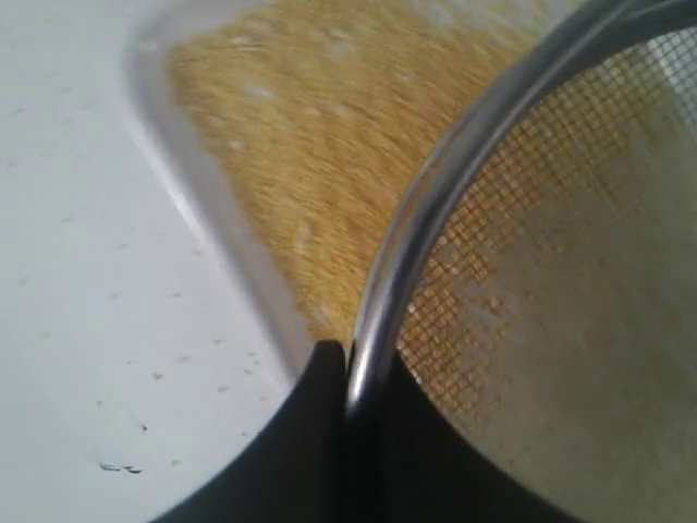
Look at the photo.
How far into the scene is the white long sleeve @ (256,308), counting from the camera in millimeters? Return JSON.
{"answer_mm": null}

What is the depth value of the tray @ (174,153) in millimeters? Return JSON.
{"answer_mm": 186}

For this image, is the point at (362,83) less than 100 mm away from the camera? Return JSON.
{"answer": false}

